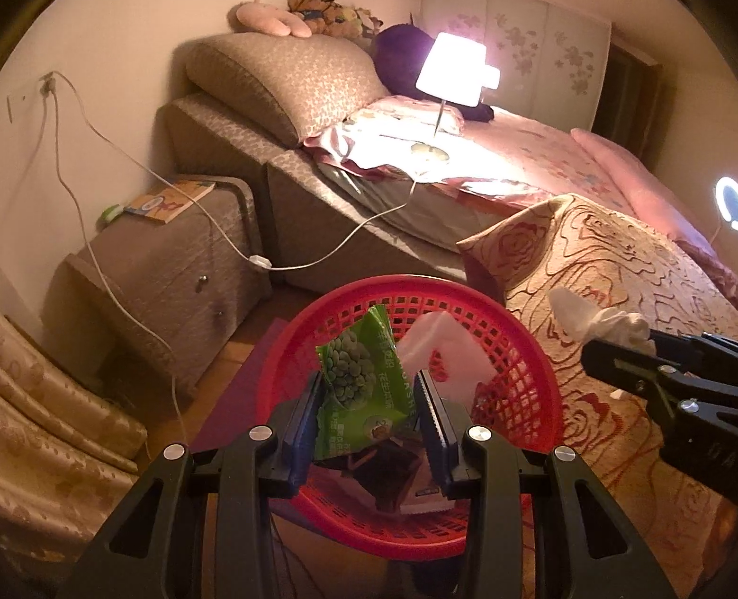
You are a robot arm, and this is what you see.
Does the gap between the lens and the green snack packet at x=362, y=372 exceed 7 cm? Format: JSON
=> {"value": true}
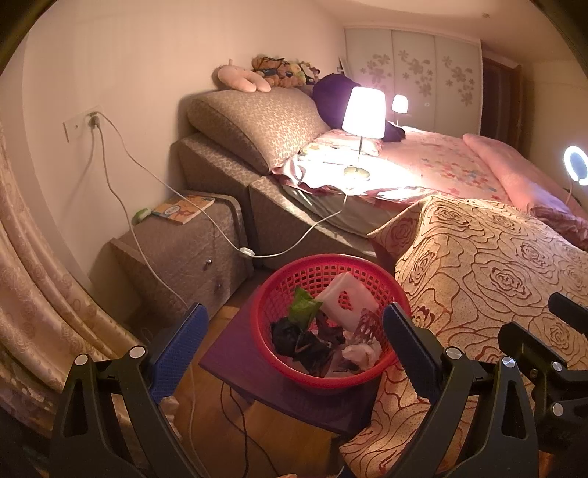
Does the gap between the lens and the spot at pixel x=367, y=63 exceed 400 cm? Format: JSON
=> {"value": false}
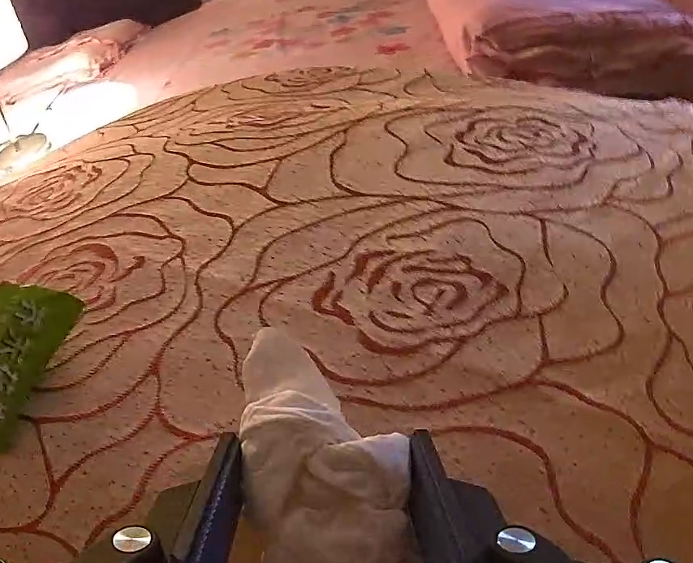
Does the gap between the lens and the crumpled white tissue at x=298, y=393 exceed 6 cm? Format: JSON
=> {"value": true}
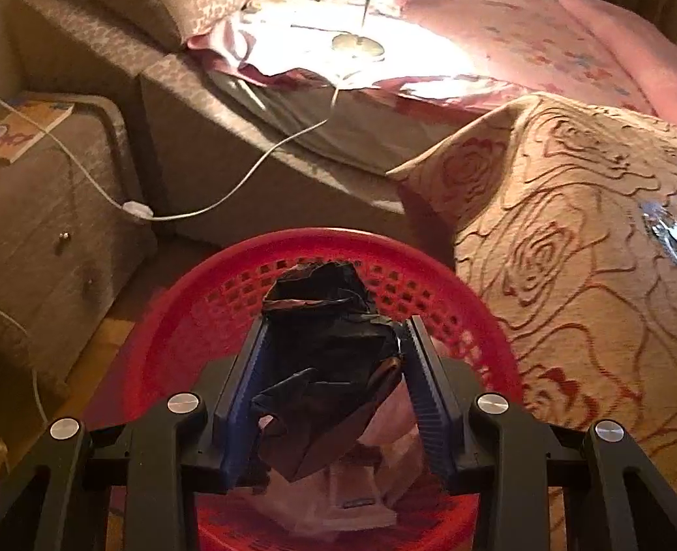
Does the gap between the lens and the spot at pixel x=455, y=405 exceed 4 cm? Format: JSON
=> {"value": true}
